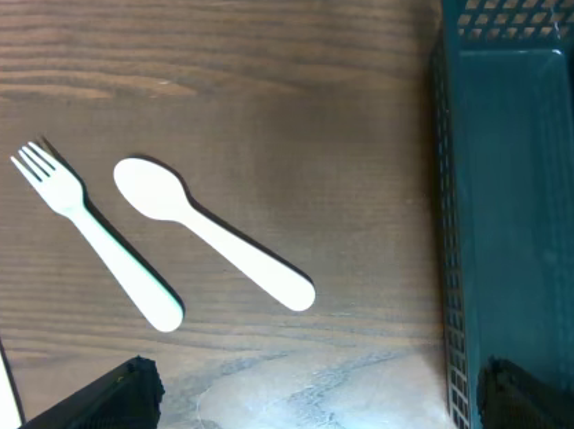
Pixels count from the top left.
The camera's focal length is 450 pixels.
Say how far the tool tip is from the white spoon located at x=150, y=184.
24.9 centimeters.

